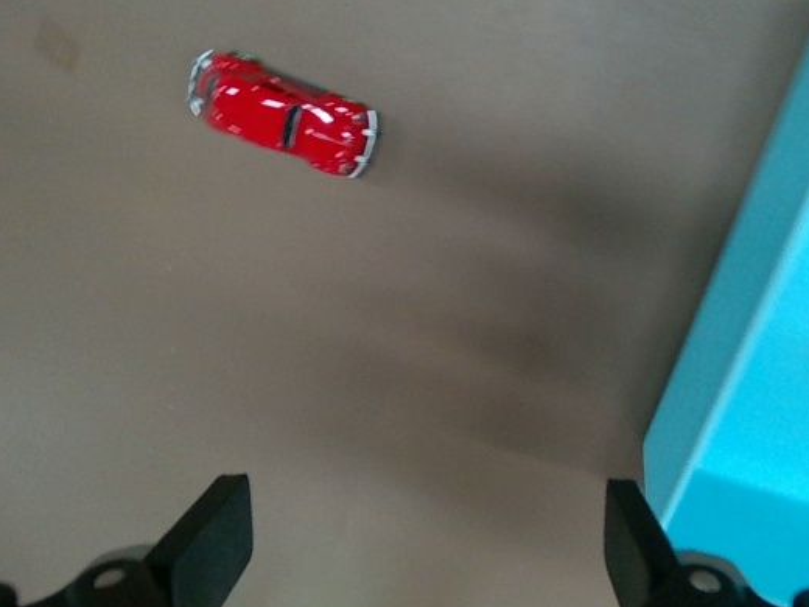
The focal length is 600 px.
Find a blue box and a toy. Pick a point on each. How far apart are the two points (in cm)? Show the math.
Blue box: pixel (806, 442), depth ≈ 40.1 cm
Toy: pixel (246, 100), depth ≈ 34.4 cm
Offset across the image ≈ 41.3 cm
Depth offset = 40.1 − 34.4 = 5.7 cm
Straight-line distance = √(offset across the image² + depth offset²) = √(41.3² + 5.7²) = 41.7 cm
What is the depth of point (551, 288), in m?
0.389
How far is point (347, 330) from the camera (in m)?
0.417
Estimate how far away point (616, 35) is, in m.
0.337
